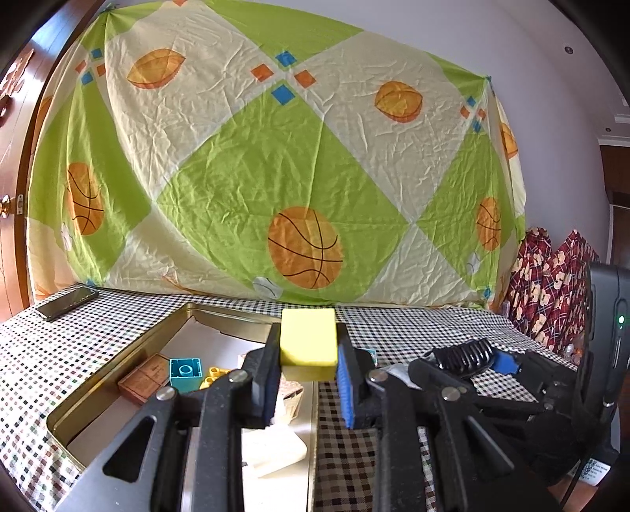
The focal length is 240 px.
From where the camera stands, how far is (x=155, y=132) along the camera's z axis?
34.5cm

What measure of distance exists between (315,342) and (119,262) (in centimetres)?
50.3

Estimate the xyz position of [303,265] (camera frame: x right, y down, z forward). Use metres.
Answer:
(-0.008, -0.007, 0.474)

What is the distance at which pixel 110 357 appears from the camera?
22.0 centimetres

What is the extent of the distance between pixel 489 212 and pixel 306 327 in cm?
71.8

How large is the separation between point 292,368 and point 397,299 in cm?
50.3

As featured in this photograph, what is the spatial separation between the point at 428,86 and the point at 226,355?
748 mm

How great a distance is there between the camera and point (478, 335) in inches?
17.20

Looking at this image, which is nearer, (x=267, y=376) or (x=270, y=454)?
(x=267, y=376)

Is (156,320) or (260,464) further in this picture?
(156,320)

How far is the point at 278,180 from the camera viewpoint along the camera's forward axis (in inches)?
16.72

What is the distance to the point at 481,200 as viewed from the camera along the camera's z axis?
53.8 centimetres

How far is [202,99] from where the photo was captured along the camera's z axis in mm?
351

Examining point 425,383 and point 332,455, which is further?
point 332,455

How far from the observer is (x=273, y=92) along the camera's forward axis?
0.380 m

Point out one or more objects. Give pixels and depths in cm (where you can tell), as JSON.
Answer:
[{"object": "yellow block", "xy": [308, 340], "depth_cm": 10.2}, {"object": "dark phone", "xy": [66, 303]}, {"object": "brown wooden block", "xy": [144, 377], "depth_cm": 18.6}, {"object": "teal brick", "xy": [184, 372], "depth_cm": 18.7}, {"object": "patterned sheet", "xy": [275, 157], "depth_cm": 41.3}, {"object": "gold tin tray", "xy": [117, 366], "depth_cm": 16.8}]

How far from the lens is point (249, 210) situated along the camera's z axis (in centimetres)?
42.9

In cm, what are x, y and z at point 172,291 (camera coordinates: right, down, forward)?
(-29.0, 4.8, 45.9)
